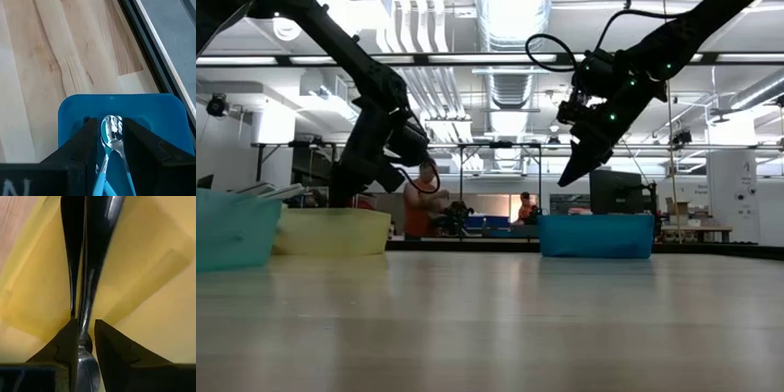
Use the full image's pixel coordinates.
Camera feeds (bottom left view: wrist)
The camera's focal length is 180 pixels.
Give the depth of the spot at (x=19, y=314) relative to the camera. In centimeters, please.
About 16.5cm.

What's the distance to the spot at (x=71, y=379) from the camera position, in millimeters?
Roughly 60mm.

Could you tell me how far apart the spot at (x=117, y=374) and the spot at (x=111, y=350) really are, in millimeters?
Roughly 10mm in a straight line.

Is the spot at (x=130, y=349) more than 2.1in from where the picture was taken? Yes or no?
yes

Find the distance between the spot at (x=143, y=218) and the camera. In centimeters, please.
Approximately 12.5cm.

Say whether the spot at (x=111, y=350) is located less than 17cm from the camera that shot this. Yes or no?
yes

